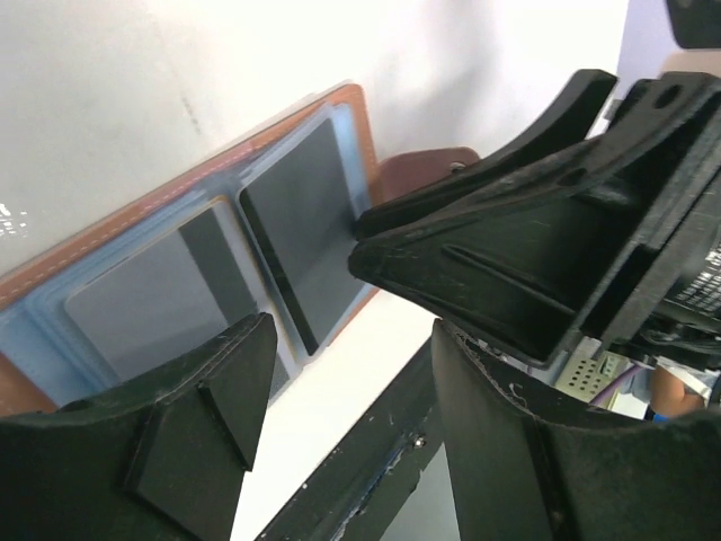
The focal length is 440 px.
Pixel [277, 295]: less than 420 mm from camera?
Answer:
Yes
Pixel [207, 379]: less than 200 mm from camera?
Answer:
Yes
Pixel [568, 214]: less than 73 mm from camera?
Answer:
No
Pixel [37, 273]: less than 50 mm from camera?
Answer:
No
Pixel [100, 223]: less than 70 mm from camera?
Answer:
No
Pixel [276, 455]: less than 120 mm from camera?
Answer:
No
